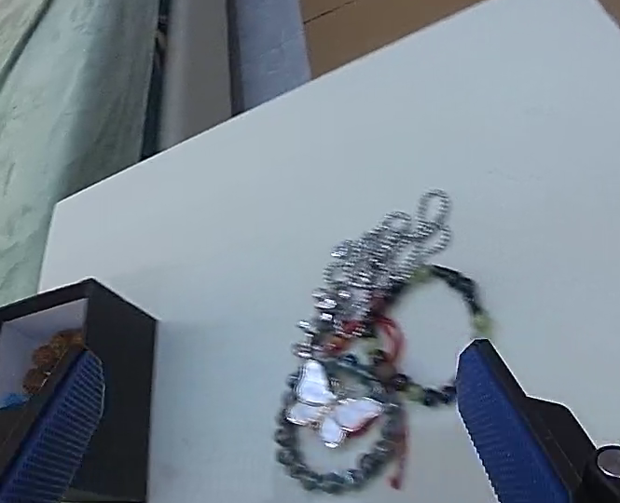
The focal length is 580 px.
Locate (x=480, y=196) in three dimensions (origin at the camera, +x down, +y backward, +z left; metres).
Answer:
(-0.027, -0.280, -0.086)

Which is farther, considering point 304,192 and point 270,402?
point 304,192

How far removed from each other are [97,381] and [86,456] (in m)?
0.175

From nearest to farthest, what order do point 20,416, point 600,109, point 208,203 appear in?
point 20,416 < point 600,109 < point 208,203

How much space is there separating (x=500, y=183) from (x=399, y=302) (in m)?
0.078

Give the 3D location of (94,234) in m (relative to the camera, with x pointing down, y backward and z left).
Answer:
(-0.011, -0.415, 0.163)

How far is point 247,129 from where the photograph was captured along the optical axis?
0.390m

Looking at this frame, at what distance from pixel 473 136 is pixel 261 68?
96.2 cm

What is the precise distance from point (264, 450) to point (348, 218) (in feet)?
0.430

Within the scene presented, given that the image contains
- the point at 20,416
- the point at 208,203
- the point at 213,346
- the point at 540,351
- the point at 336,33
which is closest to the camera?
the point at 20,416

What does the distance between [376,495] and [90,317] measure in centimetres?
17.0

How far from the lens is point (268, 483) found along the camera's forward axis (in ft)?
0.851

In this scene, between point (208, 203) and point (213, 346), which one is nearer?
point (213, 346)

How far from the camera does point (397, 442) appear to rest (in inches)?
9.53

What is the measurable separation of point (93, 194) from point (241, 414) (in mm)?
245

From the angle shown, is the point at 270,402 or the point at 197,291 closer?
the point at 270,402

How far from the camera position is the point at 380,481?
0.237m

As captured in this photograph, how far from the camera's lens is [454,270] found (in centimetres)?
26.9

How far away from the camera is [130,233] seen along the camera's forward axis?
39.6 cm

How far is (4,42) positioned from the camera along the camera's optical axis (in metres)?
0.803

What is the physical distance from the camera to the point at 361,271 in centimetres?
29.4

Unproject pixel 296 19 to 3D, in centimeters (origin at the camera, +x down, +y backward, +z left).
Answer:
(-51.9, -121.0, 2.8)

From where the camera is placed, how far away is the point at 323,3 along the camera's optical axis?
1.190 m
